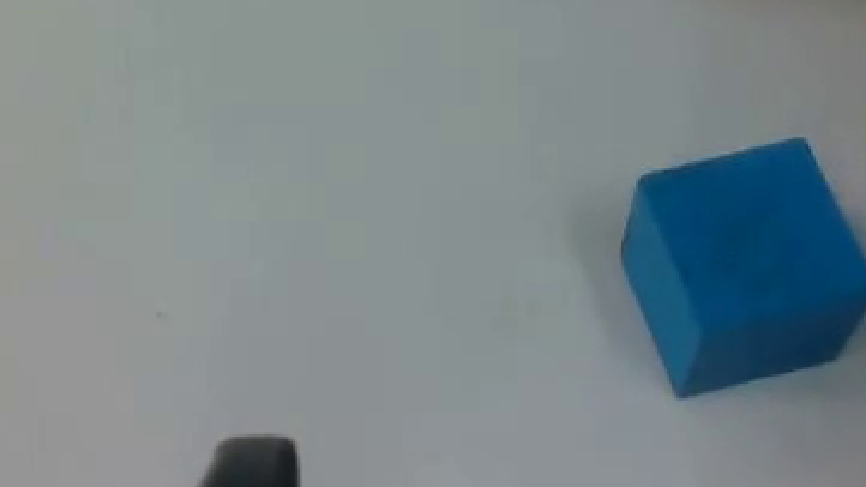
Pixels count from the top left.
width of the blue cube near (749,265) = 6.6 cm.
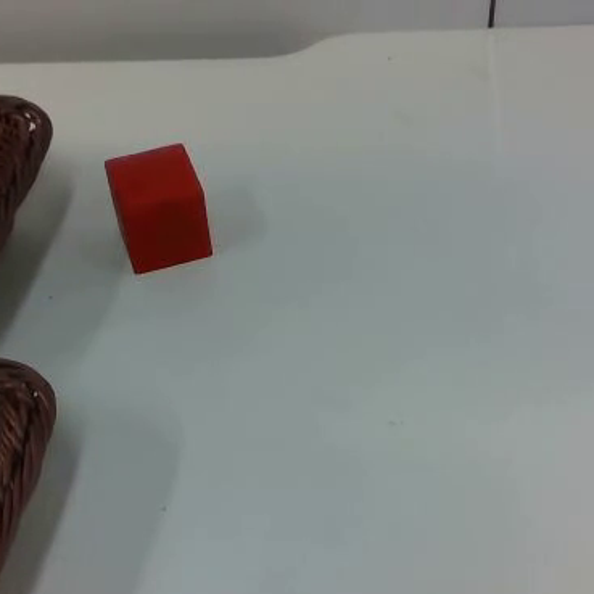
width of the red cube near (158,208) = 5.1 cm.
